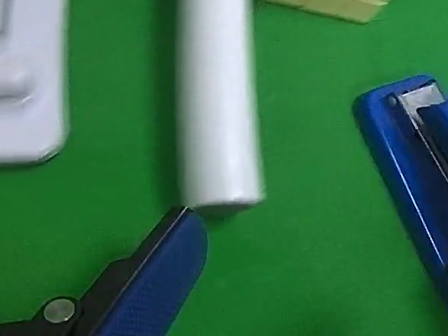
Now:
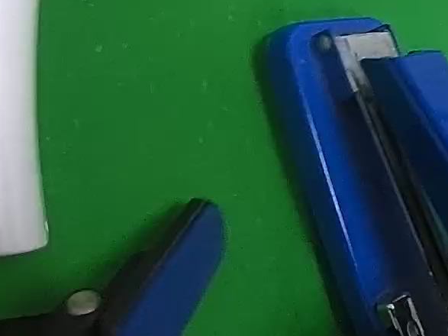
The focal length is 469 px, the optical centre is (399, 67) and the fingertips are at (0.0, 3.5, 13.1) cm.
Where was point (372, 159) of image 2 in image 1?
[435, 173]
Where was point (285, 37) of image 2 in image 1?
[368, 97]
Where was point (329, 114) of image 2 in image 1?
[402, 145]
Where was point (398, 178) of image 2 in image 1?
out of view
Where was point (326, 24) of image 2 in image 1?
[394, 86]
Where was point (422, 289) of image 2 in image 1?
out of view
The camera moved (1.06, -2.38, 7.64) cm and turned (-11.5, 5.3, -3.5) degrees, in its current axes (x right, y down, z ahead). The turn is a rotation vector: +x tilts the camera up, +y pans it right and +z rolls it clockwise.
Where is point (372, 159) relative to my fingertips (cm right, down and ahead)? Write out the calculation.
In image 1: (435, 173)
Lens distortion: small
Corrected for the turn = (435, 173) rotated by (11.5, -5.3, 3.5) degrees = (388, 78)
Shift in y = 78 - 159 = -81 px
Pixels from centre = 78 - 67 = 11 px
Depth = (focal length · move down - pixels from centre · move ahead) / shift = (469 · (-2.38) - 11 · 7.64) / (-81) = (-1116.22 - 84.04) / (-81) = -1200.26 / (-81) = 14.8 cm
Right of the camera = (x - centre x) · depth / focal length = (372 - 399) · 14.8 / 469 = -0.9 cm
Down from the camera = (y - centre y) · depth / focal length = (159 - 67) · 14.8 / 469 = 2.9 cm
Offset = (right, down, depth) - fingertips = (-0.9, 2.9, 14.8) - (0.0, 3.5, 13.1) = (-0.9, -0.6, 1.7) cm
Between the fingers? no
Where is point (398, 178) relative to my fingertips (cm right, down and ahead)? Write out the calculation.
In image 1: out of view, so can't triangulate
Depth by eye ≈ 14.5 cm
Right of the camera = (x - centre x) · depth / focal length = (398 - 399) · 14.5 / 469 = 0.0 cm
Down from the camera = (y - centre y) · depth / focal length = (178 - 67) · 14.5 / 469 = 3.4 cm
Offset = (right, down, depth) - fingertips = (0.0, 3.4, 14.5) - (0.0, 3.5, 13.1) = (0.0, -0.1, 1.4) cm
Between the fingers? maybe
